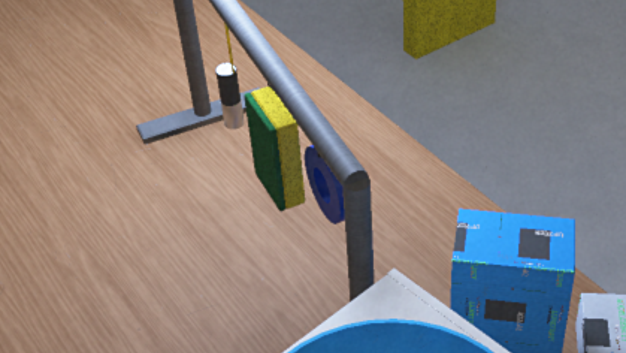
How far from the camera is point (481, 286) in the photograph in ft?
2.581

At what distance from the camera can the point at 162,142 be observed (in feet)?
3.897

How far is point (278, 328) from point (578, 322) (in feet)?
0.951

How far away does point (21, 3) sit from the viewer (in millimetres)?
1447

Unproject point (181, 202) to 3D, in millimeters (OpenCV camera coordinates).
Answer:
(-146, 29, 1106)

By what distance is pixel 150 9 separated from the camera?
1.415 m

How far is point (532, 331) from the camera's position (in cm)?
81.1

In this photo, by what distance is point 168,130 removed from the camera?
46.74 inches

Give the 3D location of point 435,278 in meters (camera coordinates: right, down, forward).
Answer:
(0.125, 0.105, 0.994)

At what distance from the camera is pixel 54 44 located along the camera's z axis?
4.470 ft

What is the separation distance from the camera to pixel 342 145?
751 mm
